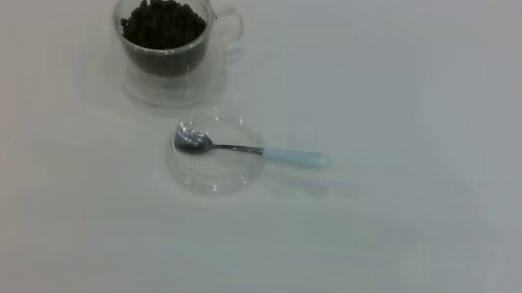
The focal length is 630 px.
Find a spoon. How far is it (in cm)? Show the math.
Pixel: (190, 141)
Edge pixels: (174, 138), (326, 166)
Size in pixels = sqrt((326 - 174)**2 + (166 - 138)**2) = 155 px
Physical size ~ 13.7 cm
Distance = focal length * physical size / size in pixels = 630 * 13.7 / 155 = 55.7 cm
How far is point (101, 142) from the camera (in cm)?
56.4
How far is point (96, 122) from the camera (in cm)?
57.4
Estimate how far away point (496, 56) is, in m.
0.638
